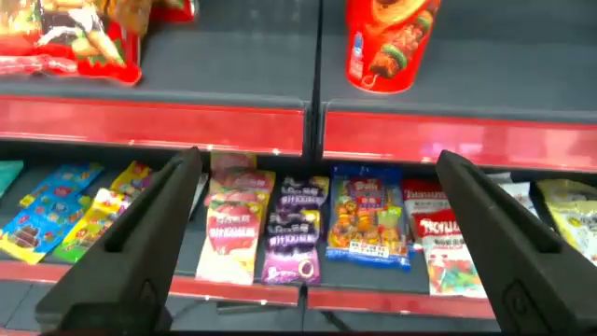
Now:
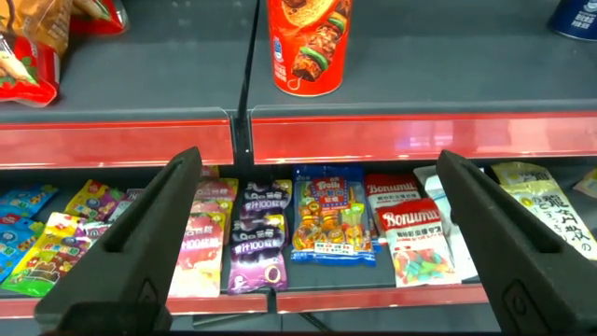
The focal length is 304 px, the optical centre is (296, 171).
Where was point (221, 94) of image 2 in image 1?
[293, 86]
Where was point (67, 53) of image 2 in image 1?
[145, 38]
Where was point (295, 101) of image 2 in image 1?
[368, 97]
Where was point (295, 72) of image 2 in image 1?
[373, 68]
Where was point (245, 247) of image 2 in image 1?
[280, 240]
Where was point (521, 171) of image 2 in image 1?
[570, 189]
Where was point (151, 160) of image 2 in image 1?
[219, 144]
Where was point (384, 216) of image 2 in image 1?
[422, 221]
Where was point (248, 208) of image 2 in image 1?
[285, 202]
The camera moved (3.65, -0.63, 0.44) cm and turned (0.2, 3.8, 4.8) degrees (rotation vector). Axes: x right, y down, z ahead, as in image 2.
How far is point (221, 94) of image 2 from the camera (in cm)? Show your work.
In image 1: (293, 86)
Lens distortion: small
Corrected for the turn = (293, 86) rotated by (-0.2, -3.8, -4.8) degrees = (266, 88)
Disparity in x = 266 − 221 = 45 px
Pixels from centre = 266 − 296 = -30 px
Depth = (focal length × move right − pixels from centre × move ahead) / disparity = (304 × 3.65 − (-30) × 0.44) / 45 = (1109.6 − (-13.2)) / 45 = 1122.8 / 45 = 25.0 cm
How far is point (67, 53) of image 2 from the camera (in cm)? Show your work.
In image 1: (145, 38)
Lens distortion: small
Corrected for the turn = (145, 38) rotated by (-0.2, -3.8, -4.8) degrees = (108, 49)
Disparity in x = 108 − 67 = 41 px
Pixels from centre = 108 − 296 = -188 px
Depth = (focal length × move right − pixels from centre × move ahead) / disparity = (304 × 3.65 − (-188) × 0.44) / 41 = (1109.6 − (-82.72)) / 41 = 1192.32 / 41 = 29.1 cm
